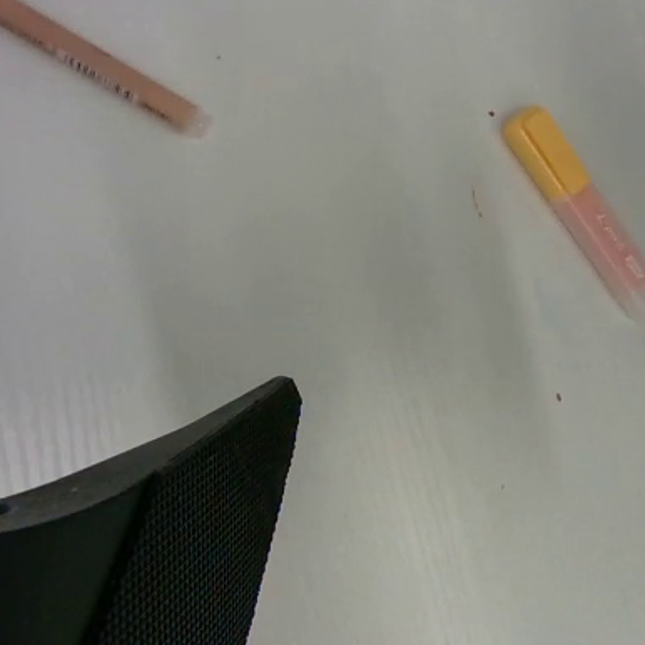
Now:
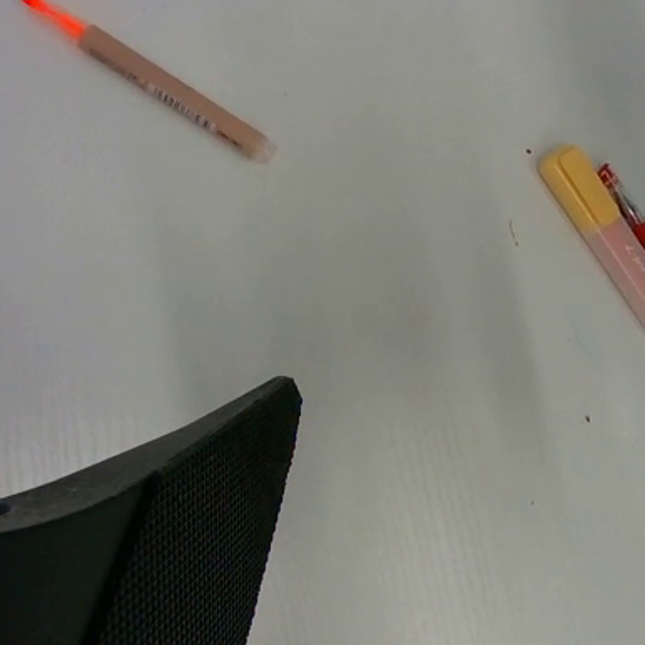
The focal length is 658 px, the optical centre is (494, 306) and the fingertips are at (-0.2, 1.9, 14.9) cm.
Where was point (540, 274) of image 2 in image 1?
[507, 248]
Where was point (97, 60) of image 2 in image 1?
out of view
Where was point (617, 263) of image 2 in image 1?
[588, 232]
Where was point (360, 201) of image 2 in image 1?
[309, 176]
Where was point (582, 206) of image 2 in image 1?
[549, 173]
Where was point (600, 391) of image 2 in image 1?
[574, 370]
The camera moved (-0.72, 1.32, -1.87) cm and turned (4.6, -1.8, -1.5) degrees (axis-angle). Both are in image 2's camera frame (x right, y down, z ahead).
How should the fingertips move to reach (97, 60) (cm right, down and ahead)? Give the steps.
Same point in image 1: out of view, so can't triangulate
Depth ≈ 26.0 cm
Right of the camera ≈ -15.9 cm
Down from the camera ≈ -9.9 cm
Offset = (right, down, depth) - fingertips = (-15.9, -9.9, 26.0) - (-0.2, 1.9, 14.9) = (-15.7, -11.8, 11.1) cm
Between the fingers? no
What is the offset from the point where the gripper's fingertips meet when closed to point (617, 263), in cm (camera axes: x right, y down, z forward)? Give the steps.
Same point in image 1: (588, 232)
Lens distortion: small
With the camera's turn undone = (588, 232) rotated by (-4.6, 1.8, 1.5) degrees = (610, 288)
Disparity in y = 288 - 263 = 25 px
Pixels from centre = 288 - 306 = -18 px
Depth = (focal length * move down - pixels from centre * move ahead) / disparity = (658 * 1.32 - (-18) * (-1.87)) / 25 = (868.56 - 33.66) / 25 = 834.9 / 25 = 33.4 cm
Right of the camera = (x - centre x) * depth / focal length = (617 - 494) * 33.4 / 658 = 6.2 cm
Down from the camera = (y - centre y) * depth / focal length = (263 - 306) * 33.4 / 658 = -2.2 cm
Offset = (right, down, depth) - fingertips = (6.2, -2.2, 33.4) - (-0.2, 1.9, 14.9) = (6.4, -4.1, 18.5) cm
Between the fingers? no
